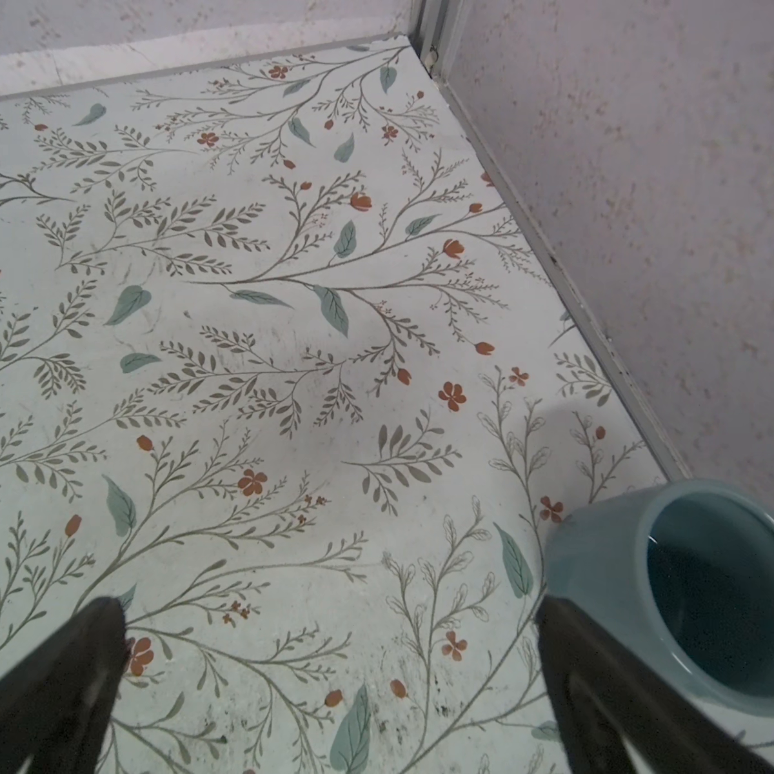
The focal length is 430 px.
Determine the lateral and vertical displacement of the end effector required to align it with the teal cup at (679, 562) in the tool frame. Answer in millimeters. 177 right, then 89 down
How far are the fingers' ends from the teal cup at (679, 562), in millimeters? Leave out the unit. 221
